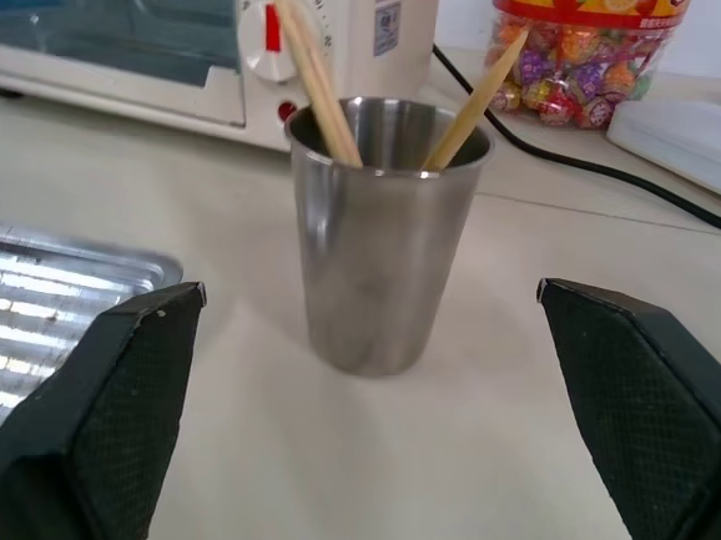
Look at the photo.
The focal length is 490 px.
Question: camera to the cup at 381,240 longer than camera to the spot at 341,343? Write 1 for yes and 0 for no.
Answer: 0

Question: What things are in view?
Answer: Metal cup, wooden sticks, toaster oven, candy jar, metal tray, black cable, white object, gripper fingers

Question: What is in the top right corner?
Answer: A clear jar of colourful wrapped candies

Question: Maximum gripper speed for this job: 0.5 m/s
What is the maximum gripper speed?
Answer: 0.5 m/s

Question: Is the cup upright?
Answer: Yes, the cup is standing upright.

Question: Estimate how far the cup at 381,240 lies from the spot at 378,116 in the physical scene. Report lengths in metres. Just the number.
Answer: 0.057

